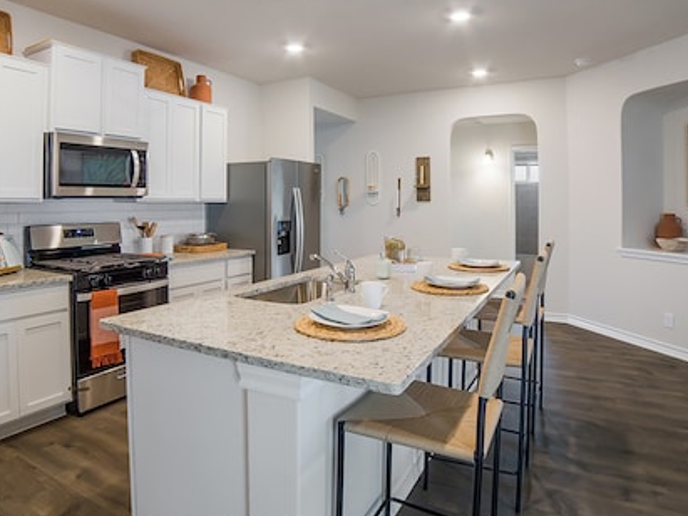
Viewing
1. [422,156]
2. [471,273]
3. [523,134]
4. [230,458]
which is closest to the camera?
[230,458]

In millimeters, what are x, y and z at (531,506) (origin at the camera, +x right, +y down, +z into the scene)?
(789, 1055, 2251)

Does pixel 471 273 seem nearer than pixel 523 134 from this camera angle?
Yes

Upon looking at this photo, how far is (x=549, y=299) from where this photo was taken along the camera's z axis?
5753mm

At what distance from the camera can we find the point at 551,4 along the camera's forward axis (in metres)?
3.51

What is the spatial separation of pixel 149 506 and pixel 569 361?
357cm

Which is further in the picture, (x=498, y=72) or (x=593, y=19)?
(x=498, y=72)

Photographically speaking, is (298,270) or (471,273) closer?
(471,273)

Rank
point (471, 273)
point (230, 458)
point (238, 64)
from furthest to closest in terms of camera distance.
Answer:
point (238, 64), point (471, 273), point (230, 458)

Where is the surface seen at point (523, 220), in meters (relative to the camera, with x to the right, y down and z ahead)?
(2.50, -0.53, 7.40)

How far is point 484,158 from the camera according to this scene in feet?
24.6

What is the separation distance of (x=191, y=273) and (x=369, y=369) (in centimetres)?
292

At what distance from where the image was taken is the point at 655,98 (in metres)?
4.92

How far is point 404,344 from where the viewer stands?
154 centimetres

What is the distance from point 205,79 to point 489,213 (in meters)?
4.58

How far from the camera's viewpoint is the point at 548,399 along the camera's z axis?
11.4 feet

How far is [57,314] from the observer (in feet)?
9.58

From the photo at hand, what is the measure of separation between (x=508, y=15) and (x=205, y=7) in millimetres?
2108

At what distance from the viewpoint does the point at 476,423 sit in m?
1.67

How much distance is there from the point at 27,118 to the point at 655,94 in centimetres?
505

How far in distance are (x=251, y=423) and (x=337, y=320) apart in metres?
0.41

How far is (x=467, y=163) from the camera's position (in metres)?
7.62

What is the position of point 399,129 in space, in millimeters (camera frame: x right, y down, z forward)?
(641, -1522, 6146)
